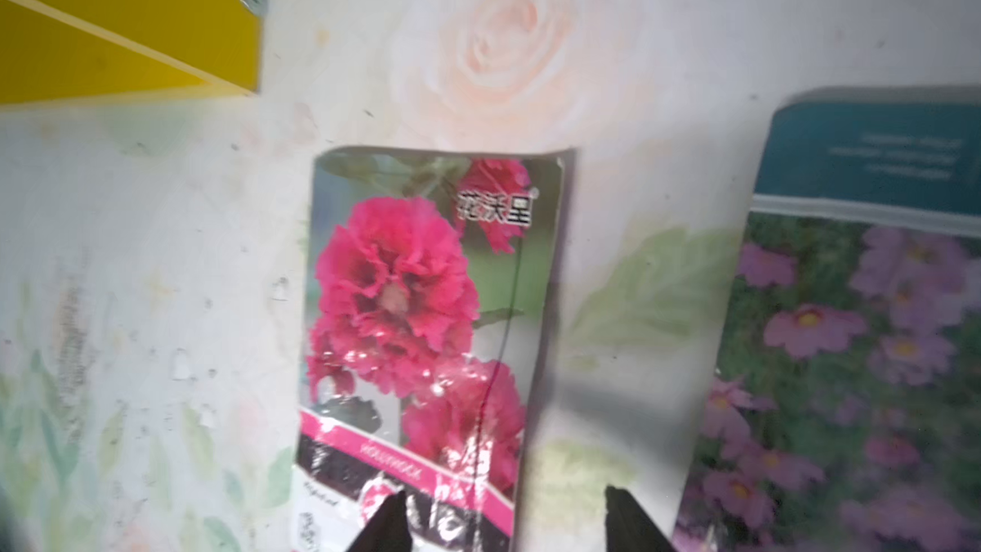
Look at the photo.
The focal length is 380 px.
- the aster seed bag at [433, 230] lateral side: left
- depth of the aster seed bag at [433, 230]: 140 millimeters
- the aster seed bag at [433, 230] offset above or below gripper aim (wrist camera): 44 millimeters up
